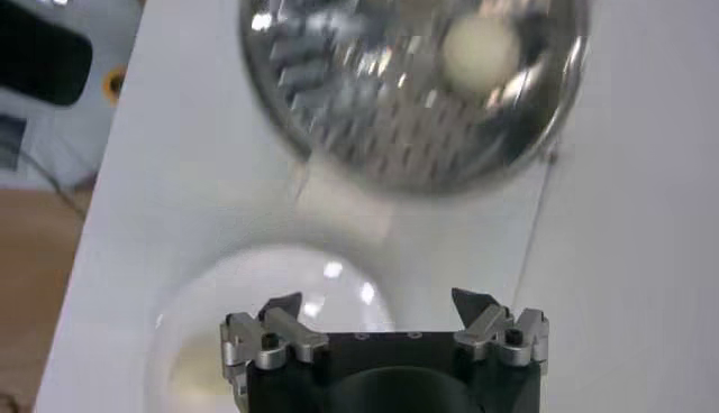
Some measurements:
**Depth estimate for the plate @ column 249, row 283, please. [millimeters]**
The depth is 457 mm.

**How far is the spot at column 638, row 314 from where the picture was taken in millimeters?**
That's 634 mm.

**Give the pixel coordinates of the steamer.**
column 371, row 125

